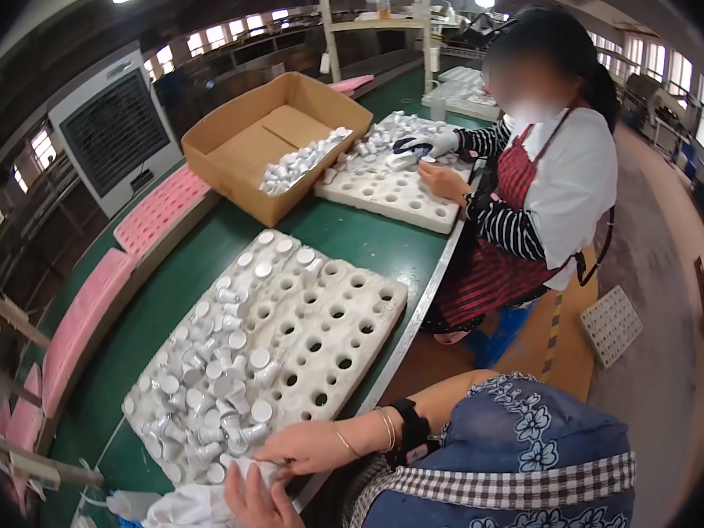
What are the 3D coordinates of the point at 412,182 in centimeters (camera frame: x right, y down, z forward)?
(15.5, -20.7, 65.8)

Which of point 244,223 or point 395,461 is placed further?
point 244,223

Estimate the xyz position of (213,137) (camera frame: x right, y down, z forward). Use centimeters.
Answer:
(-40.4, -36.9, 65.0)

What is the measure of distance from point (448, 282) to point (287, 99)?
0.82 meters

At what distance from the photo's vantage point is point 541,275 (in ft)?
1.86

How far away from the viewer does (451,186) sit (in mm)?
572

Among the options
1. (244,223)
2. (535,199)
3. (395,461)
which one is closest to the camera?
(395,461)

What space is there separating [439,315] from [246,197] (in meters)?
0.56

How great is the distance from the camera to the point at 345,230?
2.050 ft

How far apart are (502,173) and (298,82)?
71.2 centimetres

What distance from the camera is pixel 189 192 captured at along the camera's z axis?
2.540 ft

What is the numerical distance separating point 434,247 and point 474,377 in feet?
1.02

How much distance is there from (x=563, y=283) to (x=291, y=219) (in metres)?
0.76

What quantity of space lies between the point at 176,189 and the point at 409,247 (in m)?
0.83

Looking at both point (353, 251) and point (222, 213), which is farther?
point (222, 213)

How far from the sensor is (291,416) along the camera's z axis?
351 millimetres

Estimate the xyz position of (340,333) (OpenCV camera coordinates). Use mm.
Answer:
(-19, 113, 428)

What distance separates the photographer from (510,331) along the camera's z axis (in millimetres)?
818

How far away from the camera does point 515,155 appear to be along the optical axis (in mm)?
532

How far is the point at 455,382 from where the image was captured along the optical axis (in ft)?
1.05

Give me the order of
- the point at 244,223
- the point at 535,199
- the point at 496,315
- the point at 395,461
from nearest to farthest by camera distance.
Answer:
the point at 395,461, the point at 535,199, the point at 244,223, the point at 496,315

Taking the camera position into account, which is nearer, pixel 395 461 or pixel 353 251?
pixel 395 461

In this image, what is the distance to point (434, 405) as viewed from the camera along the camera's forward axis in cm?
30.4
